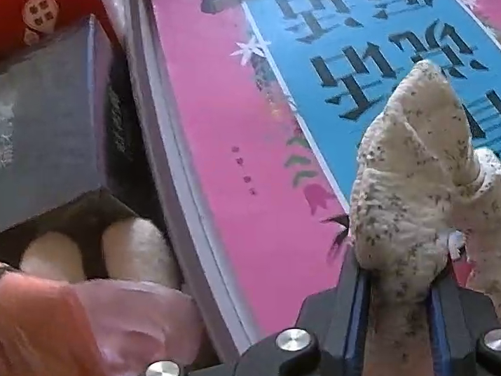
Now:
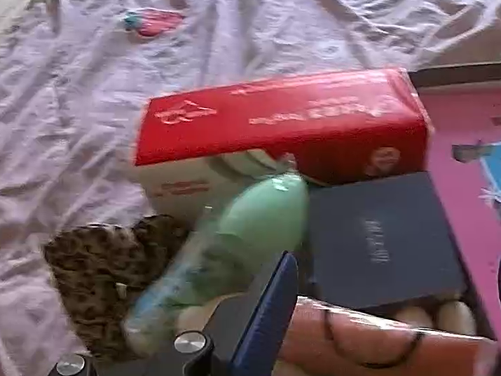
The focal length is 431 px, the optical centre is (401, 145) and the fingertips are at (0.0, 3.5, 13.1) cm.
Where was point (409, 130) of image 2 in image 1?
out of view
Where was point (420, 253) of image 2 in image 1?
[55, 143]
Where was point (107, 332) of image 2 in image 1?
out of view
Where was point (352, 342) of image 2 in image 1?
out of view
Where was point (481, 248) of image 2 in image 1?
[222, 128]
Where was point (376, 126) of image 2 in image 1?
out of view
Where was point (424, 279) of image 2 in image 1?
[48, 184]
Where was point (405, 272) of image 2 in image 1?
[29, 179]
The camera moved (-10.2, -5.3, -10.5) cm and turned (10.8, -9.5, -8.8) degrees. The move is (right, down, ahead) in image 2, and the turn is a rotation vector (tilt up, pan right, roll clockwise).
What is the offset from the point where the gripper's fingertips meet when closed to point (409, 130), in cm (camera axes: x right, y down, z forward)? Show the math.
Match in image 1: out of view, so can't triangulate
Depth by eye ≈ 25.0 cm
Right of the camera = (x - centre x) × depth / focal length = (409 - 401) × 25.0 / 431 = 0.5 cm
Down from the camera = (y - centre y) × depth / focal length = (130 - 145) × 25.0 / 431 = -0.9 cm
From the fingertips = (right, down, depth) - fingertips = (0.5, -0.9, 25.0) - (0.0, 3.5, 13.1) = (0.5, -4.4, 11.9) cm
If I closed now, would that point be between the fingertips? no
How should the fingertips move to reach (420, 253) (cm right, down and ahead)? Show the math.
Match in image 1: (55, 143)
Lens distortion: too large to triangulate
Depth by eye ≈ 22.2 cm
Right of the camera = (x - centre x) × depth / focal length = (420 - 401) × 22.2 / 431 = 1.0 cm
Down from the camera = (y - centre y) × depth / focal length = (253 - 145) × 22.2 / 431 = 5.6 cm
From the fingertips = (right, down, depth) - fingertips = (1.0, 5.6, 22.2) - (0.0, 3.5, 13.1) = (1.0, 2.1, 9.1) cm
If I closed now, would that point be between the fingertips? no
